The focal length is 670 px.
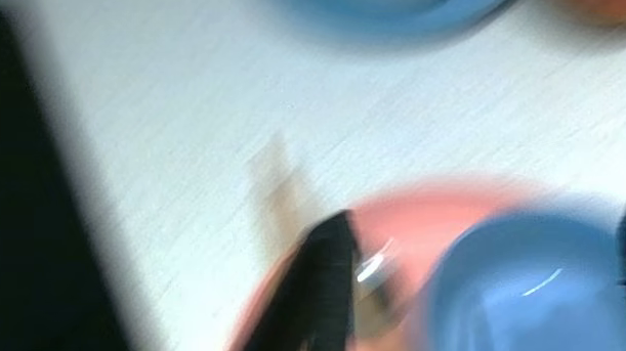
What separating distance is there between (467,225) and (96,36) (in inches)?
10.31

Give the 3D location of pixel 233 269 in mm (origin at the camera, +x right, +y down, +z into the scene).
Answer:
(-38, 47, 331)

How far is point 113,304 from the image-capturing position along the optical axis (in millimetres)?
333

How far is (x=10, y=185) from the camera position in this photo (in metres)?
0.385

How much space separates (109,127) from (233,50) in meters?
0.083

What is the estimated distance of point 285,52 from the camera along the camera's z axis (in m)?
0.408

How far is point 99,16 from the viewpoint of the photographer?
45.1cm

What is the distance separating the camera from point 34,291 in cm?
34.5

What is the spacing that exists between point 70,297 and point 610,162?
27.8 centimetres

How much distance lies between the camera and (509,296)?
279 mm

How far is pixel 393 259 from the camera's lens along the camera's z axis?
31.0cm

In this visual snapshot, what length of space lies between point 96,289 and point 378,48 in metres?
0.201

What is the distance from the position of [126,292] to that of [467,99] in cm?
20.3

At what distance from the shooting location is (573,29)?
380 millimetres

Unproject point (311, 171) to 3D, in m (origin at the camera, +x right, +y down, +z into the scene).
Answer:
(0.000, -0.001, 0.356)

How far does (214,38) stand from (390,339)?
0.225 meters

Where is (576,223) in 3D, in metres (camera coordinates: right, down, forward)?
(0.115, 0.020, 0.276)

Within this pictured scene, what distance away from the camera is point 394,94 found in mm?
375
